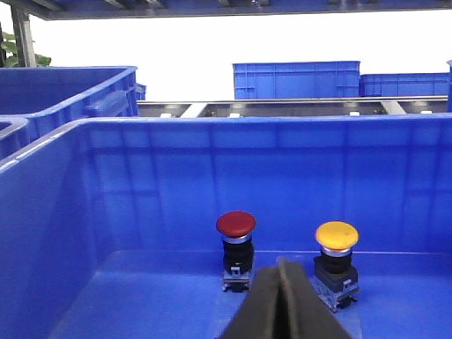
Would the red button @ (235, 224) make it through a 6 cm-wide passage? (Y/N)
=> Y.
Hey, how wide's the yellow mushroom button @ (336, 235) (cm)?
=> 3.7 cm.
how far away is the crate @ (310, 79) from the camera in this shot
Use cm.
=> 130.9 cm.
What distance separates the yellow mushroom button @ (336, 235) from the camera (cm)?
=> 38.1 cm.
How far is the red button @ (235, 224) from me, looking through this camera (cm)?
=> 40.3 cm.
